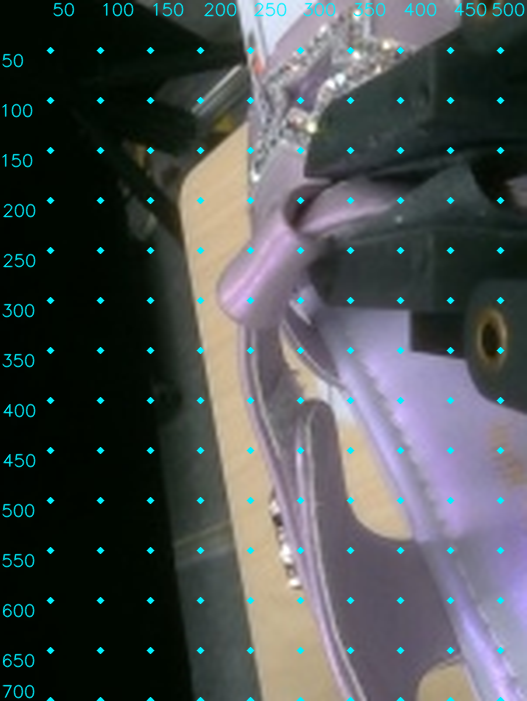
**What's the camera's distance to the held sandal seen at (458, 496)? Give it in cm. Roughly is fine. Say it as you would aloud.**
Fifteen centimetres

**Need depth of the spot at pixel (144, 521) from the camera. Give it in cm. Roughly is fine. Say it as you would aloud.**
One hundred forty centimetres

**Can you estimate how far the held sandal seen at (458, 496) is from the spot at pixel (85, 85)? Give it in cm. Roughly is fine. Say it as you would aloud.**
One hundred fifty centimetres

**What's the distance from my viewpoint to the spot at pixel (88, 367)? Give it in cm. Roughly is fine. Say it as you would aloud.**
One hundred forty-two centimetres

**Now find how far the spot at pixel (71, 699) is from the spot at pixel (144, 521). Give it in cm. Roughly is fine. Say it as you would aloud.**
Thirty centimetres

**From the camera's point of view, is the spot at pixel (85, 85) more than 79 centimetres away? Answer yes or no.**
Yes

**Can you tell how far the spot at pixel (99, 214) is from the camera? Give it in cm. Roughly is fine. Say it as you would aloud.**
One hundred fifty-five centimetres

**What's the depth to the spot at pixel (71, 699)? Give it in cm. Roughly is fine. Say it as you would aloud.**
One hundred twenty centimetres

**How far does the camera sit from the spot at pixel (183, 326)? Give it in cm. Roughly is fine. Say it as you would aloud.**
One hundred sixty-four centimetres

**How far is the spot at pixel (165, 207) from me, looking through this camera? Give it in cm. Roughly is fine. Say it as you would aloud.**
One hundred fifty-seven centimetres

